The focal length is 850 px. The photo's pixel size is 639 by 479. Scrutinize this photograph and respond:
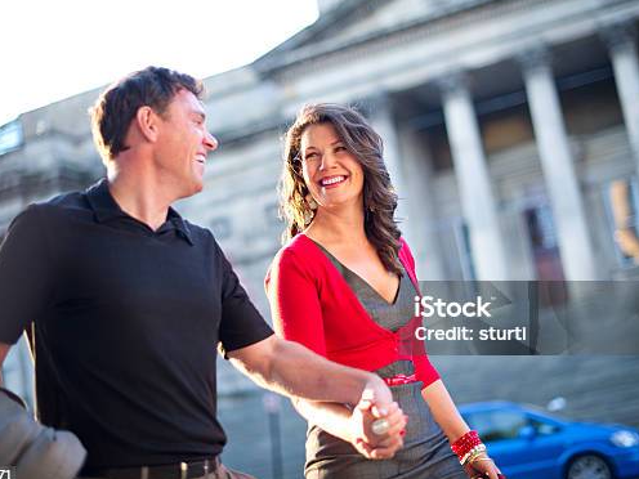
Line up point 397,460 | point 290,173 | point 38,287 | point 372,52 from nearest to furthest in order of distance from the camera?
point 38,287 → point 397,460 → point 290,173 → point 372,52

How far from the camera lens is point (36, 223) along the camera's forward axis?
2125mm

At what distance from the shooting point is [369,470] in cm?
243

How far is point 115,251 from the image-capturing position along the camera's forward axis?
7.24 ft

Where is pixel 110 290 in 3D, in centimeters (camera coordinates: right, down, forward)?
(-53, 13, 214)

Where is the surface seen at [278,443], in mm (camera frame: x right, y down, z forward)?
(-862, 4343, 18054)

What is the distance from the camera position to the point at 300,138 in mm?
2851

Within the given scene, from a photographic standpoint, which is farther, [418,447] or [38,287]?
[418,447]

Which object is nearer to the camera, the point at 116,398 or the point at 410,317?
the point at 116,398

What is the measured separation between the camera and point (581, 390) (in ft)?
55.1

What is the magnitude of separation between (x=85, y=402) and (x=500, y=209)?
26851mm

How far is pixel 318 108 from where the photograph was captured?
9.13ft

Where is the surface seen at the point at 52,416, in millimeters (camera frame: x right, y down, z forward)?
(-685, 454, 2180)

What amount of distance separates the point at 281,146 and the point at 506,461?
853 cm

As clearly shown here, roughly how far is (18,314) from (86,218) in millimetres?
327

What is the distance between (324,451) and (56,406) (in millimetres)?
780

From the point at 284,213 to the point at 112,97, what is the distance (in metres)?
0.88

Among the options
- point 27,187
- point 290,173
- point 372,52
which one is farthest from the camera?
point 372,52

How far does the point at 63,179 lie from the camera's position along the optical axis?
2413cm

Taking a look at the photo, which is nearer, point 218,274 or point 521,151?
point 218,274

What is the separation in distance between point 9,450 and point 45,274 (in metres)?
0.48

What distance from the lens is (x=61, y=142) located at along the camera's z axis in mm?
21579

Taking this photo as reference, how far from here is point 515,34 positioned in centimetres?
2493
